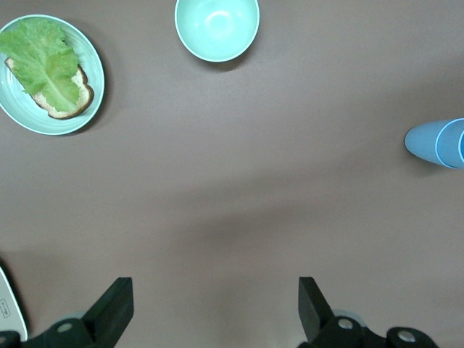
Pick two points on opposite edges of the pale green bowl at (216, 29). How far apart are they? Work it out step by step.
Actual span ≈ 12.9 cm
Opposite edges: (177, 31), (257, 31)
Span in pixels = 257 − 177 = 80 px
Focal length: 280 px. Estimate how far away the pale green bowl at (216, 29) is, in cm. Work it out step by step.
Distance from the camera = focal length × actual span ÷ span in pixels = 280 × 12.9 ÷ 80 = 45.1 cm
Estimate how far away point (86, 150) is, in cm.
53.0
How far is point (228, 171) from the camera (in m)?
0.54
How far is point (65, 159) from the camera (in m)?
0.53
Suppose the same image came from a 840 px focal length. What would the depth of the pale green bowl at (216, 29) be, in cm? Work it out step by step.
Distance from the camera = focal length × actual span ÷ span in pixels = 840 × 12.9 ÷ 80 = 135.4 cm
